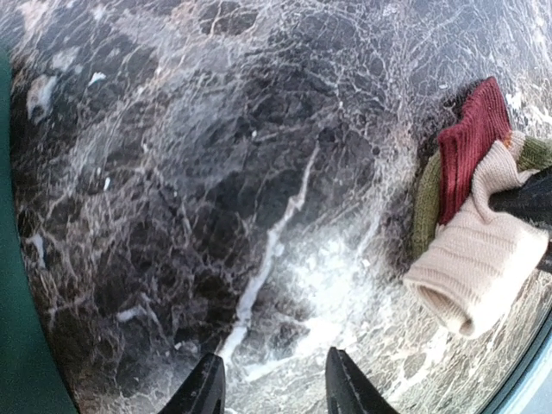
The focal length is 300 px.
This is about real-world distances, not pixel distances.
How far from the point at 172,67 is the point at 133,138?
0.086ft

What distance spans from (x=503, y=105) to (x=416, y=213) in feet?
0.255

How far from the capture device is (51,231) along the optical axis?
0.082 meters

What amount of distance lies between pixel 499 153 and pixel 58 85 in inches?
6.60

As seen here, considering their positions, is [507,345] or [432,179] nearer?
[432,179]

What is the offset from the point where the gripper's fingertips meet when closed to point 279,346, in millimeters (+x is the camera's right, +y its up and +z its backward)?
(1, 1, -14)

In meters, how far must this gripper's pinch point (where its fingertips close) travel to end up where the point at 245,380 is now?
0.024

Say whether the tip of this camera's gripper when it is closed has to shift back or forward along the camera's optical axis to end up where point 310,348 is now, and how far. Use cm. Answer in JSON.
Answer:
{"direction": "forward", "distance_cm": 1.7}

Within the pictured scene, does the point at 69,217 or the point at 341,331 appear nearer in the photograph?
the point at 69,217

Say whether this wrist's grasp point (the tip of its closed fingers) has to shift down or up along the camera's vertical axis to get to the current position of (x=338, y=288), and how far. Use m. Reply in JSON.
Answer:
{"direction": "up", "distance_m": 0.023}

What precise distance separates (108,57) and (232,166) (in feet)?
0.186

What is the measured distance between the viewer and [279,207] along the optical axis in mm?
99

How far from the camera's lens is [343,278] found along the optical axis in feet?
0.354

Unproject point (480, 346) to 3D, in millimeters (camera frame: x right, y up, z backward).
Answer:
(135, -88, -140)

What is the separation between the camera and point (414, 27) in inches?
3.97

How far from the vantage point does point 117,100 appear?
0.270ft

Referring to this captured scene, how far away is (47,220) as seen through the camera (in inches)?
3.20

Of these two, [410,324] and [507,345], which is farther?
[507,345]

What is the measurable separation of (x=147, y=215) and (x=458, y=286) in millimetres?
102

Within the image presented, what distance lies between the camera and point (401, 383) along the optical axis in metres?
0.127

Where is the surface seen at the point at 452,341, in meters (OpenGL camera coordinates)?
(0.102, -0.074, -0.131)

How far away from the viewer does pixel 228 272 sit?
98 mm

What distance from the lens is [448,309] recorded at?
8.6 centimetres

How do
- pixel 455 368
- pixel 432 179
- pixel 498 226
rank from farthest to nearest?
pixel 455 368
pixel 432 179
pixel 498 226

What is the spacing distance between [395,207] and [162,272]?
0.293 ft

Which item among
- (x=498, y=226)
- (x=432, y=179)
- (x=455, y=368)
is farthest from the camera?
(x=455, y=368)

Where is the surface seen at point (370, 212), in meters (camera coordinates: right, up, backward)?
(0.038, -0.002, -0.107)
